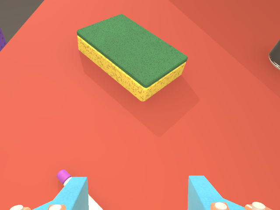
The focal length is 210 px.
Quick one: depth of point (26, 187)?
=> Around 0.163 m.
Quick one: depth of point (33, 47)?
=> Around 0.264 m.
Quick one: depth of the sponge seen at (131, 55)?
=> Around 0.236 m.
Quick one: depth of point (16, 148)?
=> Around 0.181 m.
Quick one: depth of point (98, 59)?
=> Around 0.249 m.
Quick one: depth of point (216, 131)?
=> Around 0.222 m.
